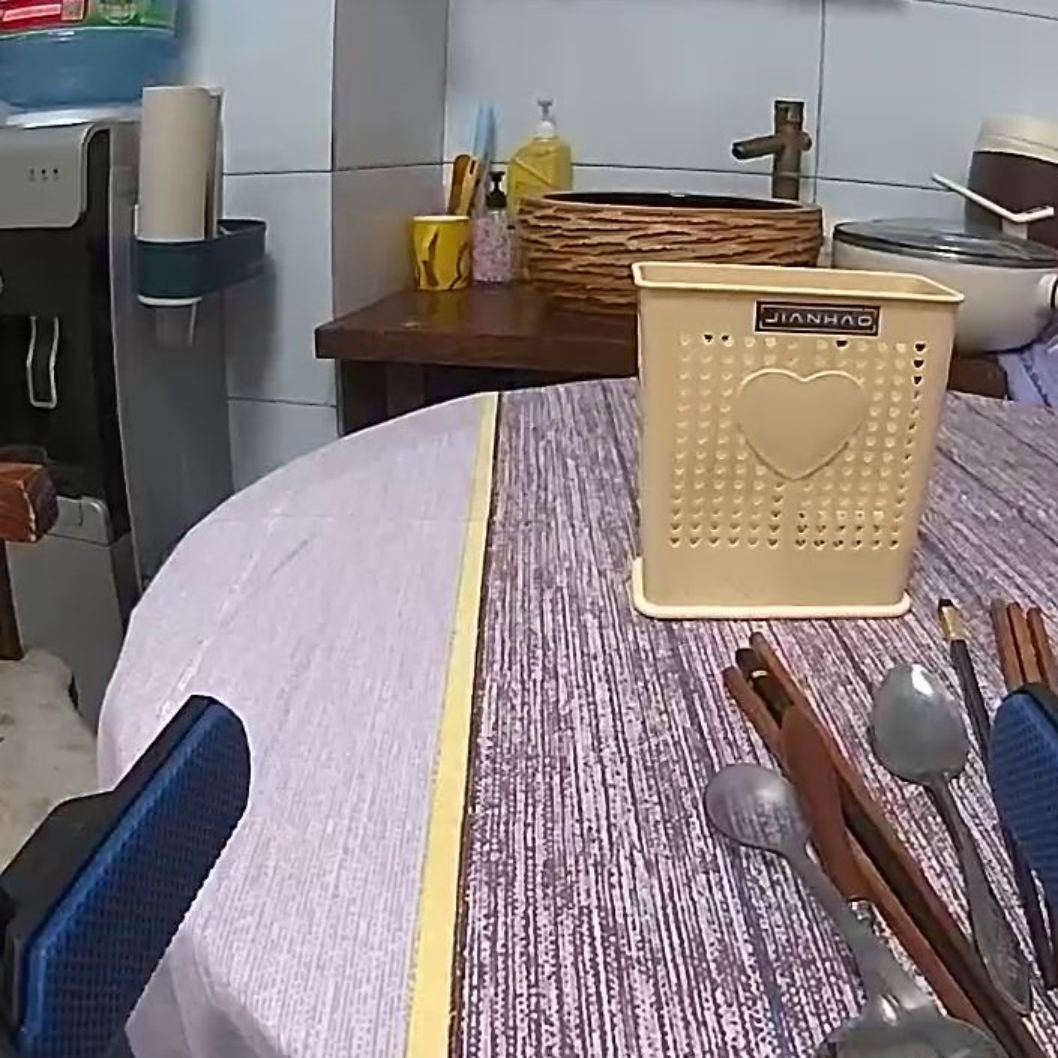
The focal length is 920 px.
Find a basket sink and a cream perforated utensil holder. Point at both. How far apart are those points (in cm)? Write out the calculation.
Basket sink: at (671, 234), depth ≈ 99.8 cm
Cream perforated utensil holder: at (799, 459), depth ≈ 39.9 cm
Difference in the image plane ≈ 23.0 cm
Depth difference = 99.8 − 39.9 = 59.9 cm
Straight-line distance = √(difference in the image plane² + depth difference²) = √(23.0² + 59.9²) = 64.2 cm
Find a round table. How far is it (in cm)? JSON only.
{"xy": [296, 625], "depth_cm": 39.8}
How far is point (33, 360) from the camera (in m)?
0.890
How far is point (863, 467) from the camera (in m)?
0.403
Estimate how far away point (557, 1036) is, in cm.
20.0
